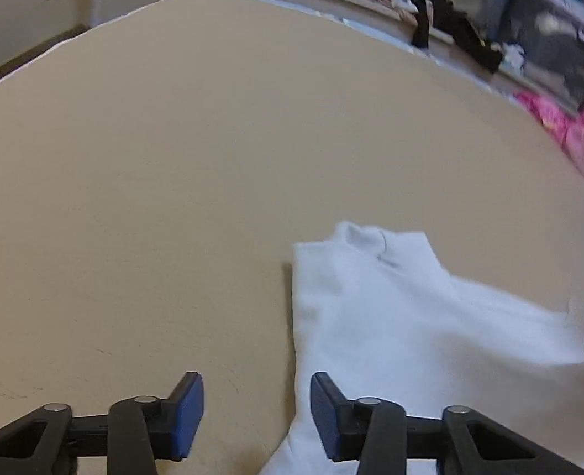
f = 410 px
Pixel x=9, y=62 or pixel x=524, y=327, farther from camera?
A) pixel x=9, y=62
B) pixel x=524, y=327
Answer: A
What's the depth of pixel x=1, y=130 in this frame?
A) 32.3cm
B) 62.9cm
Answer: A
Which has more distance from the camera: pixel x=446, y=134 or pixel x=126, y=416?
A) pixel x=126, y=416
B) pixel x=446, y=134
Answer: B
